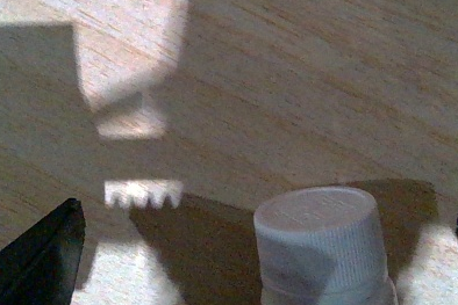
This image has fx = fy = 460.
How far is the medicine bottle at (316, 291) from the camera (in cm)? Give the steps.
Actual size ≈ 2.9 cm
Opposite edges: (262, 299), (391, 282)
Size in pixels = √((391 - 262)² + (299 - 282)²) = 130 px
Distance = focal length × actual size / size in pixels = 460 × 2.9 / 130 = 10.3 cm
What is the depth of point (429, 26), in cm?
11.6
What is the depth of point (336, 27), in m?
0.116
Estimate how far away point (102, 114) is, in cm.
11.8
